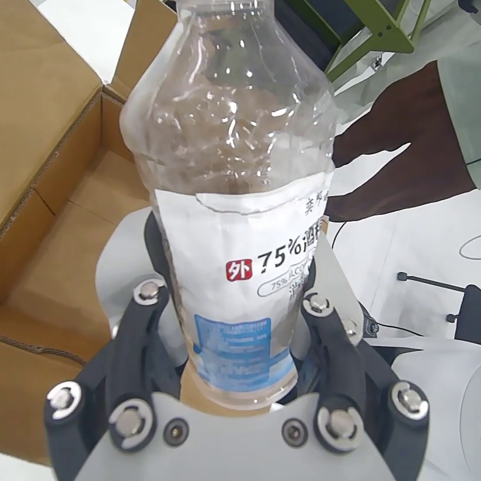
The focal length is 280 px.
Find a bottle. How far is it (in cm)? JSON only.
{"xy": [229, 137], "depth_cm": 6.4}
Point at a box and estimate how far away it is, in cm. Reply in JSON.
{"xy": [6, 174], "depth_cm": 26.3}
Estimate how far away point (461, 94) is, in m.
0.63
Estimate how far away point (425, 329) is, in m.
1.76
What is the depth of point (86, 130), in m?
0.34
